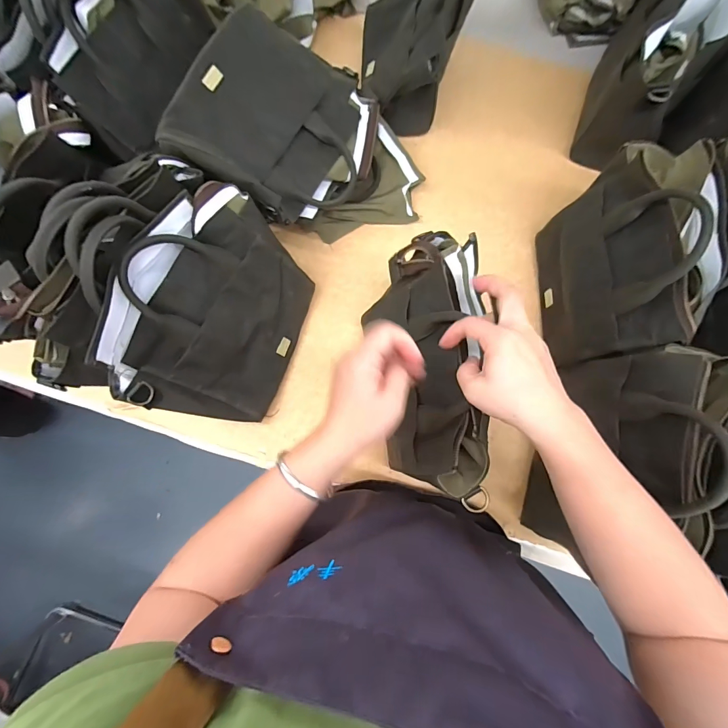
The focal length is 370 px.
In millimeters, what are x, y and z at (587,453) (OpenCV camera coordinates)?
(171, 68, 283)

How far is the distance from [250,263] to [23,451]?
1386mm

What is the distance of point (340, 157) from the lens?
573mm

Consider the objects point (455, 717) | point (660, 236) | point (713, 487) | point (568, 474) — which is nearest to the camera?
point (455, 717)

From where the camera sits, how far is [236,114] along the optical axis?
0.53 metres

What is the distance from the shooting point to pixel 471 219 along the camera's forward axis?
651 mm

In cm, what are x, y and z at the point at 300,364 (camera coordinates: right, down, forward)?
(-10.0, 0.1, 58.6)

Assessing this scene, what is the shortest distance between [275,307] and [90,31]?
0.42 metres

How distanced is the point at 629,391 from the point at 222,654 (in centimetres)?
45.0

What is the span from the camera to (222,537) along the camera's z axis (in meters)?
0.30

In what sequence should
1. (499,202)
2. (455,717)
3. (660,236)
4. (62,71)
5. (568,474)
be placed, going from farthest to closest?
(499,202)
(62,71)
(660,236)
(568,474)
(455,717)

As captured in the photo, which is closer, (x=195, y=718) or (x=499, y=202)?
(x=195, y=718)

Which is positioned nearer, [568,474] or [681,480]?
[568,474]

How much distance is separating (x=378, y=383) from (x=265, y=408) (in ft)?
0.94

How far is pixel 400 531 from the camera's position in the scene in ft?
0.97

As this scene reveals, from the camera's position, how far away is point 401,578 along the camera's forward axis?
0.793 feet

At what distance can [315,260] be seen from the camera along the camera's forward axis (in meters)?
0.63

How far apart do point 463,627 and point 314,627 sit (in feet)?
0.28

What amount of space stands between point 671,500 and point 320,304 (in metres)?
0.50

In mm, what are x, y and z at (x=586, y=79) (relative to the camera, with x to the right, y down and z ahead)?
(385, -493, 654)

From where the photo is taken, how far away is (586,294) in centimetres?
50.6

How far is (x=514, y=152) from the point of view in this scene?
2.206 ft

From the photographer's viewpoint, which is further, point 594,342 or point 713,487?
point 594,342
